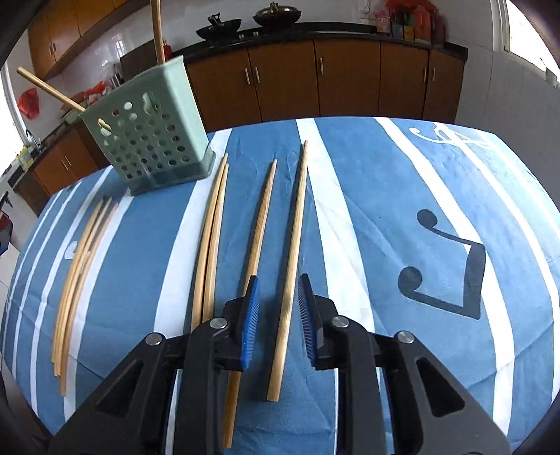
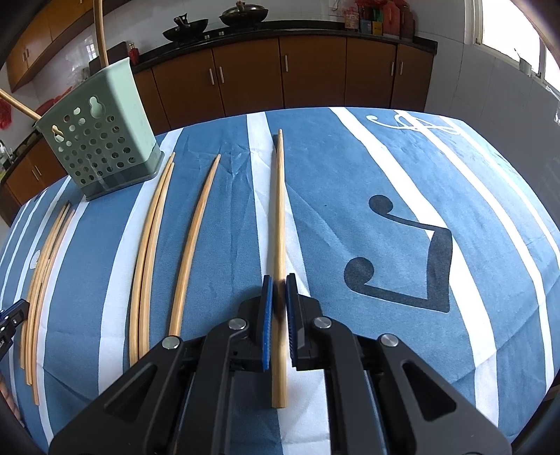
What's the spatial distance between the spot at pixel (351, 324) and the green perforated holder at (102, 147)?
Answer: roughly 0.282 metres
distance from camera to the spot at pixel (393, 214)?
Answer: roughly 0.161 metres
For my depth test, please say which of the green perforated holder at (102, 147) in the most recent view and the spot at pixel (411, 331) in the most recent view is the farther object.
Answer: the green perforated holder at (102, 147) in the most recent view
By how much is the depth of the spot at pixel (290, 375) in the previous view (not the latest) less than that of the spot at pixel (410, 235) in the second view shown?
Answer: 0.038 metres
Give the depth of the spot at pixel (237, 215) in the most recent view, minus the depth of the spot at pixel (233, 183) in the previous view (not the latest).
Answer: -0.058 metres
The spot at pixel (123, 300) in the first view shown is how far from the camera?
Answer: roughly 0.151 metres
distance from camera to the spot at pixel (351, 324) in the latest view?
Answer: roughly 0.112 metres
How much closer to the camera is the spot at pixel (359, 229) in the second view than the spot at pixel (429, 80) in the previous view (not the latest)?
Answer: 0.789 metres
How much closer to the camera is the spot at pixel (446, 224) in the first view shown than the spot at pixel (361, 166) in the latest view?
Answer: 0.046 metres
